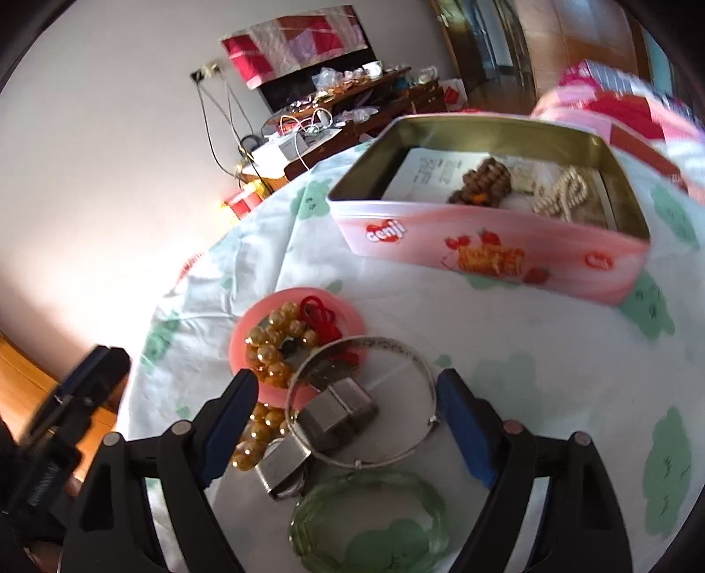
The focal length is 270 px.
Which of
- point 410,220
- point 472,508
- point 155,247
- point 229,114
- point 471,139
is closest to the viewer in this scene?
point 472,508

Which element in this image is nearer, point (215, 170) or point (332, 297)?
point (332, 297)

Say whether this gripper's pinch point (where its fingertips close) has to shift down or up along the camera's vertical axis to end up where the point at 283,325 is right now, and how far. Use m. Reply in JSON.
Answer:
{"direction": "up", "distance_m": 0.023}

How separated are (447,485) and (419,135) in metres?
0.28

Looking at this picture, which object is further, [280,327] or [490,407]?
[280,327]

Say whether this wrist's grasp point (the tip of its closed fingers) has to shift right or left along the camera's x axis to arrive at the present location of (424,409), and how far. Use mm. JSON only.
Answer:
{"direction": "right", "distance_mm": 36}

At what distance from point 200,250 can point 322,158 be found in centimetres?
82.3

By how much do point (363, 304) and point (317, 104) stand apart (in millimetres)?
1258

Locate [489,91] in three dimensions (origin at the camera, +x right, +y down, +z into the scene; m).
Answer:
(1.627, -2.338, 1.997)

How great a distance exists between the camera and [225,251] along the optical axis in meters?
0.26

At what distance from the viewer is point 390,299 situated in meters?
0.16

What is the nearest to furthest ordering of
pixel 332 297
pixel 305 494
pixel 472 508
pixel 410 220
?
pixel 472 508, pixel 305 494, pixel 410 220, pixel 332 297

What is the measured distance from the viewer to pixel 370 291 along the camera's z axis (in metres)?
0.17

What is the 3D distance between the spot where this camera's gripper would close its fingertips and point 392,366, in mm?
24

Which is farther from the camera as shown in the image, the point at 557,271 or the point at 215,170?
the point at 215,170

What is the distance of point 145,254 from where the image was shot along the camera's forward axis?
1.14 metres

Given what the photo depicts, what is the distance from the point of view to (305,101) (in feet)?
3.61

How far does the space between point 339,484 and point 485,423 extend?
0.07 m

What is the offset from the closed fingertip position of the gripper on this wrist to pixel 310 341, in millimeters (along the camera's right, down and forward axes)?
(-19, -14, 17)

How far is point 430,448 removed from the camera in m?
0.10

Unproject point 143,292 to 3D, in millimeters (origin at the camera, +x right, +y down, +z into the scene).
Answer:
(-1120, -49, 1208)

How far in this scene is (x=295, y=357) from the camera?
0.473ft

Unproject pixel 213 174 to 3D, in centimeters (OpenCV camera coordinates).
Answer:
(-68.1, -66.2, 118.8)

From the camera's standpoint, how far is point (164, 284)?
127.4 cm

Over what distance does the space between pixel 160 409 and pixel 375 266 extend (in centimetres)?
19.8

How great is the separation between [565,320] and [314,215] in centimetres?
21.5

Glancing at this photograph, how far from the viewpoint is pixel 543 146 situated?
16.1 centimetres
